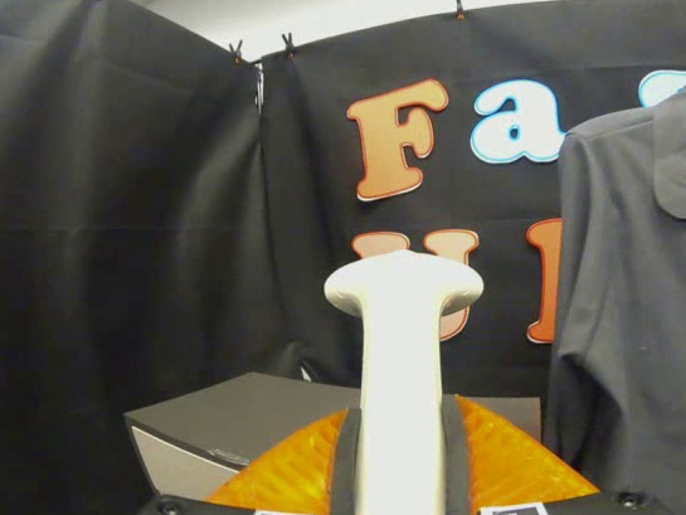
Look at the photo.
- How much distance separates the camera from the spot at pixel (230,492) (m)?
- 0.09 m
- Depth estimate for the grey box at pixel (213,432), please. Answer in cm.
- 50 cm
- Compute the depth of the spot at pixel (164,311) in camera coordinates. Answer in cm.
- 89 cm
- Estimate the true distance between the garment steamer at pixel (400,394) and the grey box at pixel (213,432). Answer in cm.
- 47 cm
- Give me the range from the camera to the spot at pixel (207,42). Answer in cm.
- 105 cm
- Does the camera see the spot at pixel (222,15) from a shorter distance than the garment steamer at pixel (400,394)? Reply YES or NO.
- NO
